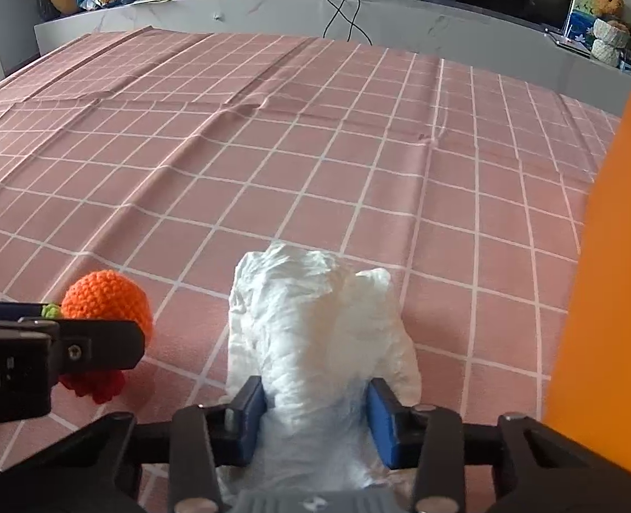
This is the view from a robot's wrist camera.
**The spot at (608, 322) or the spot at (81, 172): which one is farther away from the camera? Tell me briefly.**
That's the spot at (81, 172).

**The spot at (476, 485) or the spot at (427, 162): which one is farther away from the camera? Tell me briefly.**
That's the spot at (427, 162).

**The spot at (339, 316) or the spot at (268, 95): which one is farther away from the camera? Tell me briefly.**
That's the spot at (268, 95).

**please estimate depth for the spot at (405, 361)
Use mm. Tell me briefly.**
The spot at (405, 361) sits about 142 millimeters away.

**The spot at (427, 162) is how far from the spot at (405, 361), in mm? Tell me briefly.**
I'd say 203 millimeters.

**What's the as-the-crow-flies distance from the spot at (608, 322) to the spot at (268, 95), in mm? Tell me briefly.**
The distance is about 350 millimeters.

